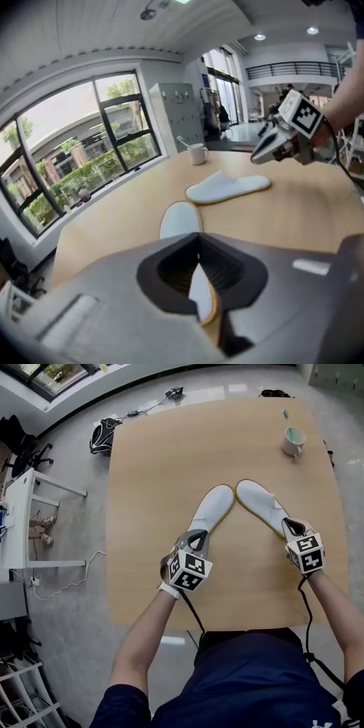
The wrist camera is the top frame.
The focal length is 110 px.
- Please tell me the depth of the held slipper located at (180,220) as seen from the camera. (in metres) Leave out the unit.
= 0.25
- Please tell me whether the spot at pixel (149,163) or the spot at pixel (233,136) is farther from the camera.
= spot at pixel (233,136)
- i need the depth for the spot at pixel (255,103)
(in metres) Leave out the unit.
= 4.55
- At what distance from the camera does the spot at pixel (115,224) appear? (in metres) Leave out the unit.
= 0.32
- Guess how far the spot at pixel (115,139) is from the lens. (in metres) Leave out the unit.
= 1.91
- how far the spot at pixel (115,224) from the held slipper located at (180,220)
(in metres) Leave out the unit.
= 0.24
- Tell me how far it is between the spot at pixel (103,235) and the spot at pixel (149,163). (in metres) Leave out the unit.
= 2.16
